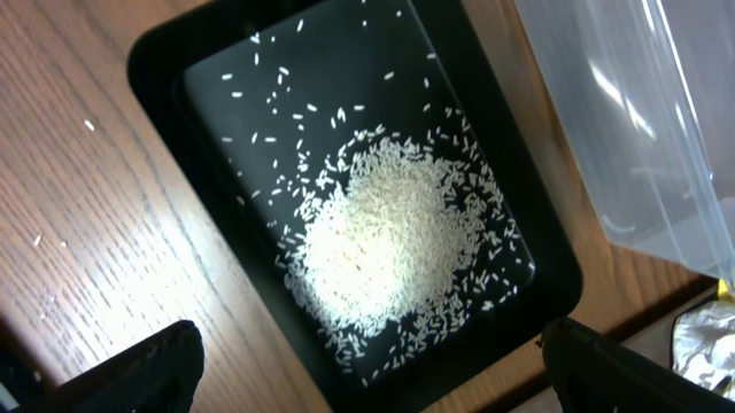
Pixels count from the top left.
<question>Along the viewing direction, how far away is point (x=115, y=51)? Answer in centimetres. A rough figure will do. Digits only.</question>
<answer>22</answer>
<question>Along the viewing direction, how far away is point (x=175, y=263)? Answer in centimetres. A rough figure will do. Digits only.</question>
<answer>24</answer>
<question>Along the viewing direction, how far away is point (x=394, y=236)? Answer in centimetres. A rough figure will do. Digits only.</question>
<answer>26</answer>
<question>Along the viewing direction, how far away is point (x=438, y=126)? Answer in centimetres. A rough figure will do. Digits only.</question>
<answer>26</answer>
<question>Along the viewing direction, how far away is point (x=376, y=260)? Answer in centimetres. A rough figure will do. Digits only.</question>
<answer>26</answer>
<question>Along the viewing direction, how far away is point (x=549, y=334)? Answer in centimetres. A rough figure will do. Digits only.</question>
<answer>9</answer>
